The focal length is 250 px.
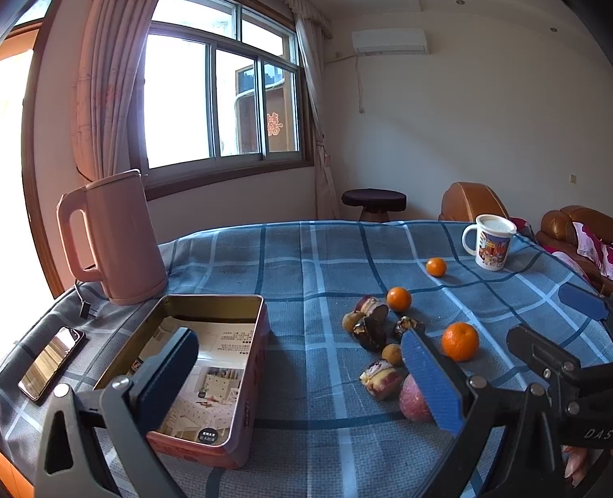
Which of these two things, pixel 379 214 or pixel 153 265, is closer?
pixel 153 265

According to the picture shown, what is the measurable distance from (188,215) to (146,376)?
1.337 m

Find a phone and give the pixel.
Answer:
(51, 363)

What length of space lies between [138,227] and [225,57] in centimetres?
165.5

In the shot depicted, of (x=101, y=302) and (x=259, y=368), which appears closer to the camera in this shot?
(x=259, y=368)

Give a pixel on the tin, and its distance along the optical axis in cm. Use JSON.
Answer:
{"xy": [241, 387], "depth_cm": 16.6}

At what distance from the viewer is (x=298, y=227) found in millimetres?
512

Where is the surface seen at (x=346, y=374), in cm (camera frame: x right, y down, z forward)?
(4.2, 12.8, 22.6)

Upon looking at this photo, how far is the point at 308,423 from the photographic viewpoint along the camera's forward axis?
0.572 ft

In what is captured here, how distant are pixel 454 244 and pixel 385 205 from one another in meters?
1.632

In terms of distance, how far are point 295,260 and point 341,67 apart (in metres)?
2.651

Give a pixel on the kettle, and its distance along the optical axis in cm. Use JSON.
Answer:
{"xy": [113, 238], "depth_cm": 32.0}

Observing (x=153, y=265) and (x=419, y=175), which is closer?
(x=153, y=265)

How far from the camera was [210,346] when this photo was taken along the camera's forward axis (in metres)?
0.267

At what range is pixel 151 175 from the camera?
1.030m

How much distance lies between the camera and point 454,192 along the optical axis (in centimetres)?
143.6

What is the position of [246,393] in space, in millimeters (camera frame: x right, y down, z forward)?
(-48, 117, 170)

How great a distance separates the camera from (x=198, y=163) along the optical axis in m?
1.302

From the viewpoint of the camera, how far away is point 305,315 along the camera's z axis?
0.327m

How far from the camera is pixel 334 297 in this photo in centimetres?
35.6
